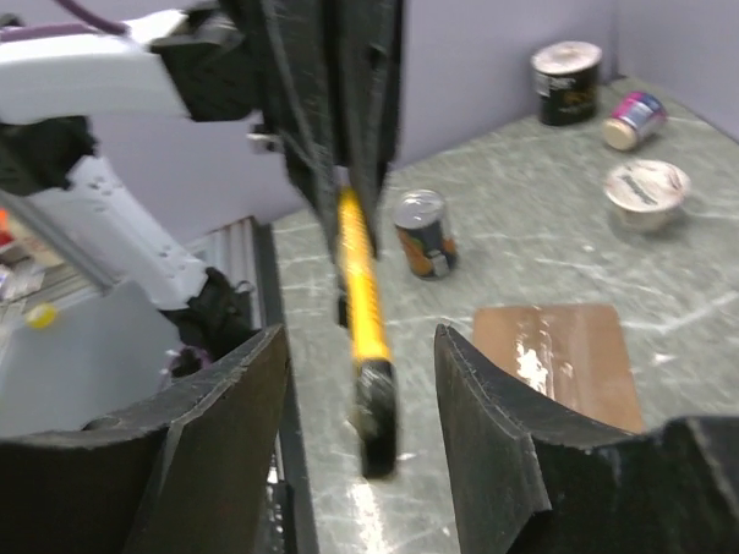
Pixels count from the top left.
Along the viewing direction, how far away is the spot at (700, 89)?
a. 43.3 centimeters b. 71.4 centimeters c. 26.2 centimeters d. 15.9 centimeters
b. 71.4 centimeters
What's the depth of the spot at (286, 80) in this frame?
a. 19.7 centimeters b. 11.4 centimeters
a. 19.7 centimeters
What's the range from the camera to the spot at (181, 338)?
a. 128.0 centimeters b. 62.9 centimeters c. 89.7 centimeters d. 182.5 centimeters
b. 62.9 centimeters
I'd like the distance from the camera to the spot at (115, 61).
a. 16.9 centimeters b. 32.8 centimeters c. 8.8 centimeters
b. 32.8 centimeters
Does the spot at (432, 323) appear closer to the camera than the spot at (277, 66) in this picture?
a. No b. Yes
a. No
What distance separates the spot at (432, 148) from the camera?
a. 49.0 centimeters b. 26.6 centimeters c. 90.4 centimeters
c. 90.4 centimeters
